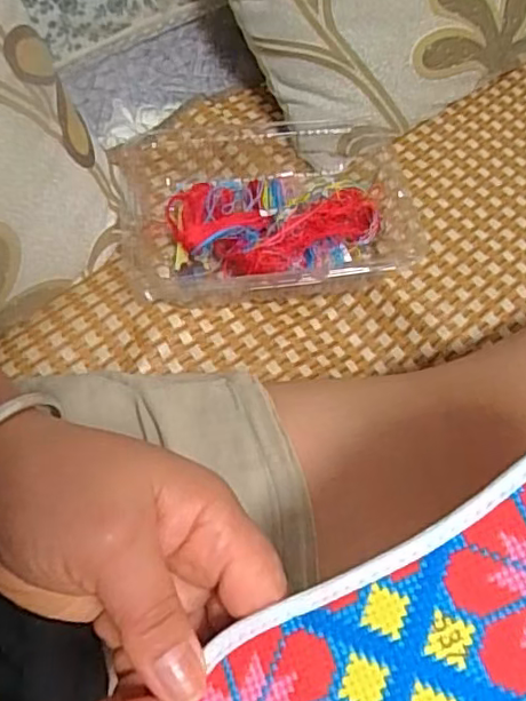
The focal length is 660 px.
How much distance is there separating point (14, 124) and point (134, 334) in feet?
0.571

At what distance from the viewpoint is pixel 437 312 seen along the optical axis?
0.536 m

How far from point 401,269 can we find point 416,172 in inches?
4.58

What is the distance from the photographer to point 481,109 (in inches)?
25.50

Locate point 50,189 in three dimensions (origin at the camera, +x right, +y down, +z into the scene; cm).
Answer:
(-15.1, -11.7, 47.1)

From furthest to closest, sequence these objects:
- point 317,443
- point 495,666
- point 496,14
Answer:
point 496,14
point 317,443
point 495,666

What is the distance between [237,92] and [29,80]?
0.252 metres

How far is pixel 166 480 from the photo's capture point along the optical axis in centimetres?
23.6

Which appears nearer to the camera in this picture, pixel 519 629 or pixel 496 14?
pixel 519 629

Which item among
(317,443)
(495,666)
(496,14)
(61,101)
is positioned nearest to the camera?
(495,666)

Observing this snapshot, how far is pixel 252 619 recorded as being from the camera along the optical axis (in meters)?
0.236

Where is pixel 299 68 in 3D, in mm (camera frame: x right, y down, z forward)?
(32, -255, 566)

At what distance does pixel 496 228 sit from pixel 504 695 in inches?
17.29

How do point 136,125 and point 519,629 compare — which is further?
point 136,125

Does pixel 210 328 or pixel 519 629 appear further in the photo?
pixel 210 328

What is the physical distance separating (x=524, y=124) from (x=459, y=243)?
0.179m

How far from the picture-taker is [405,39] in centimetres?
56.0

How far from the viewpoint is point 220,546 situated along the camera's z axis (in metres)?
0.238

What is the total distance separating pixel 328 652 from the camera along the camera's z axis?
0.227 m

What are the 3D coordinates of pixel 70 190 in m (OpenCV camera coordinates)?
(-0.141, -0.120, 0.484)

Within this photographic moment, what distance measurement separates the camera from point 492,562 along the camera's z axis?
0.223m

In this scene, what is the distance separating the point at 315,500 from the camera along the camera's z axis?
356mm

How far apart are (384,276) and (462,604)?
14.18 inches
